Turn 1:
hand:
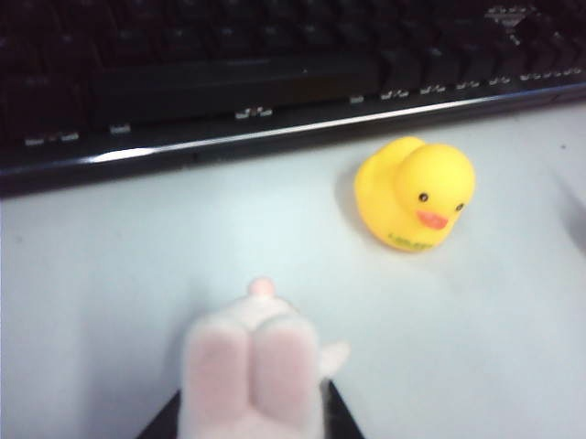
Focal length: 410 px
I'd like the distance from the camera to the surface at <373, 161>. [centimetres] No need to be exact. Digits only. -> 17
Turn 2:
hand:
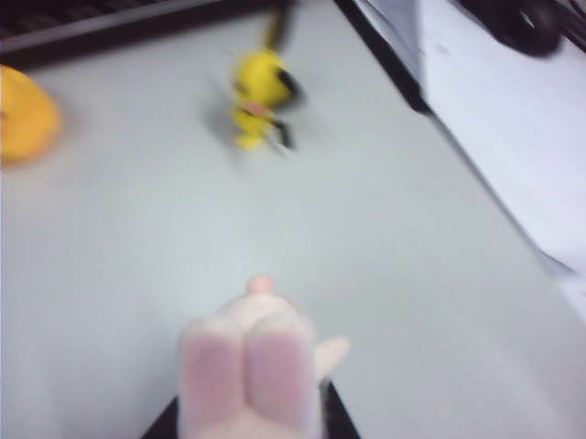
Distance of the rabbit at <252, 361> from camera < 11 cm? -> Yes.
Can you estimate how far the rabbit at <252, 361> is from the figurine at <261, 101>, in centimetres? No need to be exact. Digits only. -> 15
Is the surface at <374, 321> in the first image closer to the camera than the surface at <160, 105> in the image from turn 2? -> Yes.
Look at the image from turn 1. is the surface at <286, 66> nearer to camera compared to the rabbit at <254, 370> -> No.
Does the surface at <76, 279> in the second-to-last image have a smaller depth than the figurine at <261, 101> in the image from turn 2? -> Yes.
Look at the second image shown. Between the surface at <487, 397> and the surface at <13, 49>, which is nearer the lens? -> surface at <487, 397>
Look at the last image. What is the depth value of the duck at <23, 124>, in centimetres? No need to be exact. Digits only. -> 18
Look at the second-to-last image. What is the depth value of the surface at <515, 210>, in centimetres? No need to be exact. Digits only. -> 21
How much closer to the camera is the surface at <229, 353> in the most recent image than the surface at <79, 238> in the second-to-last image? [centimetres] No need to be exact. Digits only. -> 6
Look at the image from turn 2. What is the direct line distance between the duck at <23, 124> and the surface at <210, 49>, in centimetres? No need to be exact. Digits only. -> 14
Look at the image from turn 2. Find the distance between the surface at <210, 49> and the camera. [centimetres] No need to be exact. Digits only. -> 28
